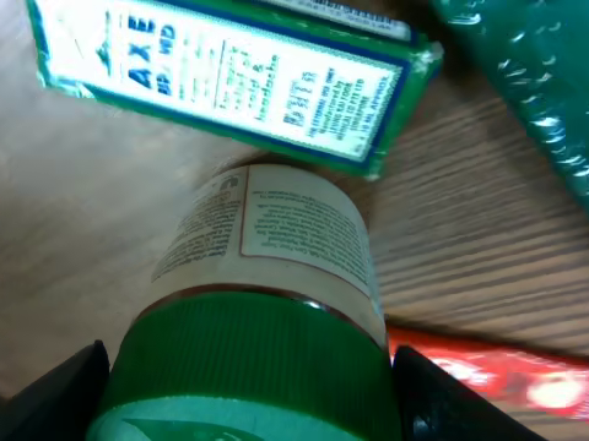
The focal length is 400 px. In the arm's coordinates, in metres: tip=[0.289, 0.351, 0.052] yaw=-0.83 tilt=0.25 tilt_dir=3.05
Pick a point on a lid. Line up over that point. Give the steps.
Lid: pixel (252, 366)
Spot straight below the gripper: (281, 218)
Offset right in the picture ≈ 0.004 m
Offset up in the picture ≈ 0.027 m, after correcting for the viewing angle (in raw pixels, the point is below the landing spot)
Picture right, in the arm's axes = (cos(yaw), sin(yaw)) = (cos(-0.83), sin(-0.83)) = (0.675, -0.738)
Picture up, in the arm's axes = (-sin(yaw), cos(yaw)) = (0.738, 0.675)
Move = offset right * picture right + offset up * picture up = 0.004 * (0.675, -0.738) + 0.027 * (0.738, 0.675) = (0.023, 0.015) m
Target = tip + move = (0.289, 0.351) + (0.023, 0.015) = (0.312, 0.366) m
Length of the move = sqrt(0.023^2 + 0.015^2) = 0.027 m
Lined up before the move (within 0.02 m)? 0.027 >= 0.02, so no
